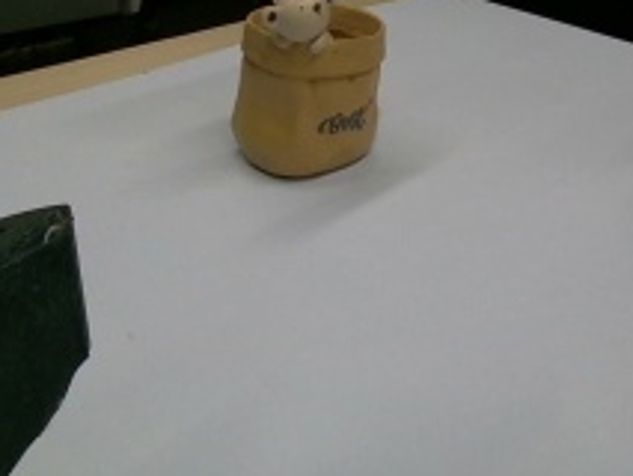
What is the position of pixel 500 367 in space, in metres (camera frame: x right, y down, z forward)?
(0.073, 0.051, 0.252)

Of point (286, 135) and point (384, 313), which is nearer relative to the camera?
point (384, 313)

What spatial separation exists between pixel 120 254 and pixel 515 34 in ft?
1.50

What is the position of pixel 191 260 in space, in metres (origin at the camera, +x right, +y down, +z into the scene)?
(-0.057, 0.010, 0.301)

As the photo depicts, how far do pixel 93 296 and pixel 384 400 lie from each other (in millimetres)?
131

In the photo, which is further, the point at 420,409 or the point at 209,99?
the point at 209,99

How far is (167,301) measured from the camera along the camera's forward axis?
27.7 cm

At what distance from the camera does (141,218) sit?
326mm

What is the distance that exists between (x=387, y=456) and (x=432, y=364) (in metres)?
0.05

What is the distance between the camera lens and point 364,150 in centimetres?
37.8

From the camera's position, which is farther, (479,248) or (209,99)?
(209,99)

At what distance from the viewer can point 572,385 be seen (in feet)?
0.81

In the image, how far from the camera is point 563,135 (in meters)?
0.43

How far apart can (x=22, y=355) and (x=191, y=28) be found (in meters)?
1.16

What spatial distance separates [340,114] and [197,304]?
0.437 feet

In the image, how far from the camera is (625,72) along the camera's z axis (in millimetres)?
533

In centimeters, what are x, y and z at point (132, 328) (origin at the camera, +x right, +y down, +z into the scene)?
(-7.3, 3.6, 26.3)

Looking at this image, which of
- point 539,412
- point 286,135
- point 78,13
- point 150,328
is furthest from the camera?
point 78,13

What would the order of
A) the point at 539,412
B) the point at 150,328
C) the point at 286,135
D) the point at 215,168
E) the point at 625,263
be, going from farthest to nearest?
the point at 215,168, the point at 286,135, the point at 625,263, the point at 150,328, the point at 539,412

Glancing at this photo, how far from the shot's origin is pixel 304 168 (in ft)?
1.16

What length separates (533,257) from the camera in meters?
0.31

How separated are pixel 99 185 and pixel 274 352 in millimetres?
155

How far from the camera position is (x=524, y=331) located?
27.0 cm
